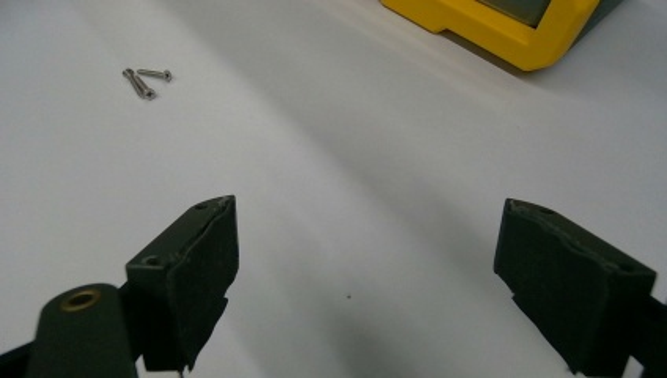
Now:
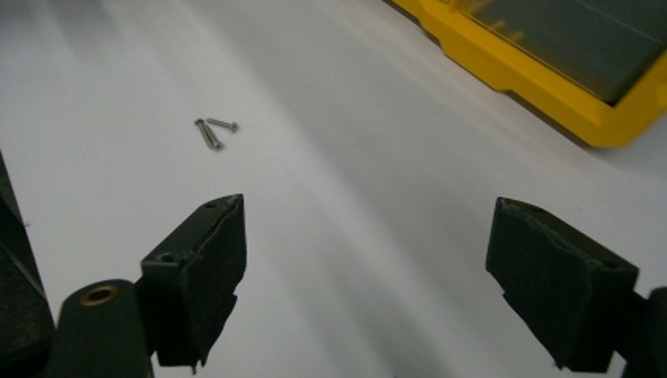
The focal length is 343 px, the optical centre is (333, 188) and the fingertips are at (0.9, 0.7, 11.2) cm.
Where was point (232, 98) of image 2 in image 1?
[165, 50]
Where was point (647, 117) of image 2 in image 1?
[566, 27]
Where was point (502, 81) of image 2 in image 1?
[437, 20]
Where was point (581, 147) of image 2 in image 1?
[514, 75]
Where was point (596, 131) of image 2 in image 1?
[526, 53]
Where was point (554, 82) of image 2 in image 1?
[484, 13]
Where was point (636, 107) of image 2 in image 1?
[557, 18]
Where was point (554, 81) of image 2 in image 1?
[483, 11]
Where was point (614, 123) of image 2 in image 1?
[539, 40]
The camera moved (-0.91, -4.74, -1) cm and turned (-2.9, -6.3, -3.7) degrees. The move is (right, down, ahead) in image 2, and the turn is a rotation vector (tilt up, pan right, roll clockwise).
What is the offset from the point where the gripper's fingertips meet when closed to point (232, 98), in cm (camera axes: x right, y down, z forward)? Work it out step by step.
Same point in image 1: (165, 50)
Lens distortion: small
With the camera's turn undone = (165, 50) rotated by (2.9, 6.3, 3.7) degrees = (216, 27)
Parallax in y = 27 - 98 = -71 px
Pixels from centre = 27 - 188 = -161 px
Depth = (focal length × move down - pixels from centre × move ahead) / parallax = (343 × (-4.74) - (-161) × (-1)) / (-71) = (-1625.82 - 161) / (-71) = -1786.82 / (-71) = 25.2 cm
Right of the camera = (x - centre x) × depth / focal length = (232 - 333) × 25.2 / 343 = -7.4 cm
Down from the camera = (y - centre y) × depth / focal length = (98 - 188) × 25.2 / 343 = -6.6 cm
From the fingertips = (right, down, depth) - fingertips = (-7.4, -6.6, 25.2) - (0.9, 0.7, 11.2) = (-8.3, -7.3, 14.0) cm
Would the fingertips close on that exact spot? no
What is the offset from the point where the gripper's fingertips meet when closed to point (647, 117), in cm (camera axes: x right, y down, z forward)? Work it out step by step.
Same point in image 1: (566, 27)
Lens distortion: small
With the camera's turn undone = (566, 27) rotated by (2.9, 6.3, 3.7) degrees = (645, 8)
Parallax in y = 8 - 117 = -109 px
Pixels from centre = 8 - 188 = -180 px
Depth = (focal length × move down - pixels from centre × move ahead) / parallax = (343 × (-4.74) - (-180) × (-1)) / (-109) = (-1625.82 - 180) / (-109) = -1805.82 / (-109) = 16.6 cm
Right of the camera ≈ 15.4 cm
Down from the camera ≈ -3.5 cm
From the fingertips = (right, down, depth) - fingertips = (15.4, -3.5, 16.6) - (0.9, 0.7, 11.2) = (14.5, -4.2, 5.4) cm
Would the fingertips close on that exact spot? no
